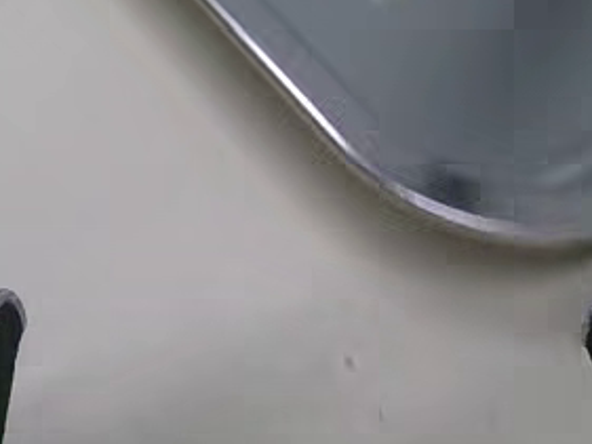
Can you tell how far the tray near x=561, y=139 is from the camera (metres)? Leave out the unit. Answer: 0.195
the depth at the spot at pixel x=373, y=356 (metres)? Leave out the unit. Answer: 0.158
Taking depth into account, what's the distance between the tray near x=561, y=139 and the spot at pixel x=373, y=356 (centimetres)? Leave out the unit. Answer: 7.5
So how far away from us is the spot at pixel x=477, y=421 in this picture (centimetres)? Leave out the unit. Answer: 15.1
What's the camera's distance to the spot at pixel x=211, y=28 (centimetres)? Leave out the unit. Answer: 20.6
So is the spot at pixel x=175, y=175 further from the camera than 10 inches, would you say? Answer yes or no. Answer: No.
